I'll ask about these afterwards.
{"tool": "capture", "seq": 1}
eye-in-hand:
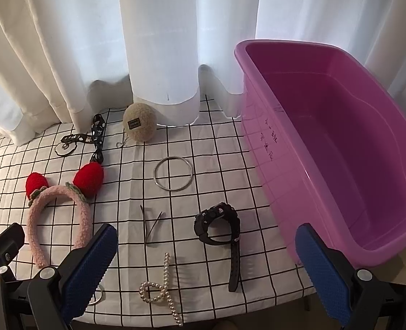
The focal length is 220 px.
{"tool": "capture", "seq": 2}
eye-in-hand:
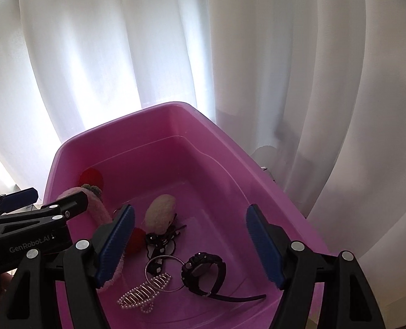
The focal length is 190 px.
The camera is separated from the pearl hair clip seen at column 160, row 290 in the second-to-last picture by 0.298 m.
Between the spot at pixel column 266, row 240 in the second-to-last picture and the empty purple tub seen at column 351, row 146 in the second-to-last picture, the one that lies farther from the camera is the empty purple tub seen at column 351, row 146 in the second-to-last picture.
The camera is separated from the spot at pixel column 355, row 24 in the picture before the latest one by 0.309 m.
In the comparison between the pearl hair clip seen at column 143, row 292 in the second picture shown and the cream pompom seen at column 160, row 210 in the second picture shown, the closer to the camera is the pearl hair clip.
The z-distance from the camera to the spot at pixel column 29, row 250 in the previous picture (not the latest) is 0.313 m.
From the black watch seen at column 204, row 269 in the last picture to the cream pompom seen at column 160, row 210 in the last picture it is 0.132 m.
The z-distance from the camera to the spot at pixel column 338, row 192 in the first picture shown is 0.387 m.
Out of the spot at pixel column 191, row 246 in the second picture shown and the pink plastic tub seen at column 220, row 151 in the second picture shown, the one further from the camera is the spot at pixel column 191, row 246 in the second picture shown.
